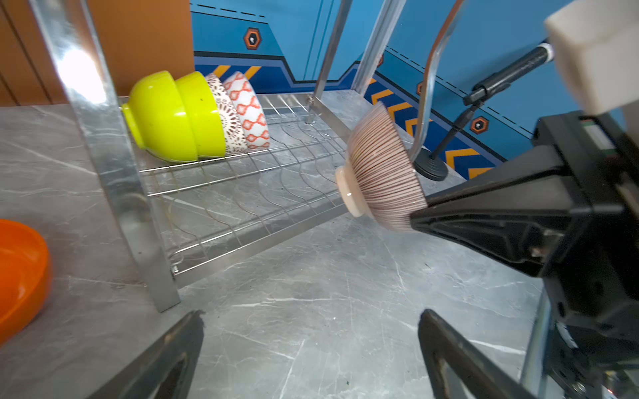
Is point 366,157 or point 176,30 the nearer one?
point 366,157

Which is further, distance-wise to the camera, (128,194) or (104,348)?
(104,348)

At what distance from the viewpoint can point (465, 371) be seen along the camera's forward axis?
7.2 centimetres

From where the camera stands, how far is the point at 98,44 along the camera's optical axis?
0.114 metres

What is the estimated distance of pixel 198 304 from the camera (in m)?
0.247

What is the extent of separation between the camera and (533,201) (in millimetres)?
111

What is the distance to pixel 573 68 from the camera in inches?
3.11

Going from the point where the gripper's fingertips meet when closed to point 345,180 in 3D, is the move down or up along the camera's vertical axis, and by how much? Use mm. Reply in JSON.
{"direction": "up", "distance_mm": 63}

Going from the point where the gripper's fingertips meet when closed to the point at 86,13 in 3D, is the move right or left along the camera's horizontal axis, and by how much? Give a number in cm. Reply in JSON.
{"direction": "left", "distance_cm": 10.9}

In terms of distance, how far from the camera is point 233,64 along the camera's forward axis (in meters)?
0.535

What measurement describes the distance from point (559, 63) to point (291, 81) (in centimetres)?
66.8

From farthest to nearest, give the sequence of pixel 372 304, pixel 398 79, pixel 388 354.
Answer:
pixel 398 79 → pixel 372 304 → pixel 388 354

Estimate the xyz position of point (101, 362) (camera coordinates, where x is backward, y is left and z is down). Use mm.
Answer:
(-197, 187, 138)

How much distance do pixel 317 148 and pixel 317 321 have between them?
340 millimetres

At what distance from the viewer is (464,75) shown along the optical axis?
0.630 metres

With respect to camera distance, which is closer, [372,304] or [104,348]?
[104,348]

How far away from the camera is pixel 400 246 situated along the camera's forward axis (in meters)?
0.392

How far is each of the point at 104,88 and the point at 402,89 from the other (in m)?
0.821

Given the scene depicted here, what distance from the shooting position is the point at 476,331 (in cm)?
33.0

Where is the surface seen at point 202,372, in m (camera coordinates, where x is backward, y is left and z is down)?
(-0.213, 0.105, 0.158)

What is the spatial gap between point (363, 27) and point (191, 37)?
1.717 ft

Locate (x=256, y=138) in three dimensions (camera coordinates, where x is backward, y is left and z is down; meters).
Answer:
(-0.338, 0.085, -0.081)

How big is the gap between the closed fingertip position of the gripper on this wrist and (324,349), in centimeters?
19.7

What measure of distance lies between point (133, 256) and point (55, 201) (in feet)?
0.713

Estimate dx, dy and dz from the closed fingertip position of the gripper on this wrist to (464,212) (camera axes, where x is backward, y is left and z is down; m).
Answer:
(-0.040, -0.091, -0.041)

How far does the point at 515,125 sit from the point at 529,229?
0.632 meters

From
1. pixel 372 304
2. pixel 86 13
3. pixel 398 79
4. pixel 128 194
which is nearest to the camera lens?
pixel 86 13
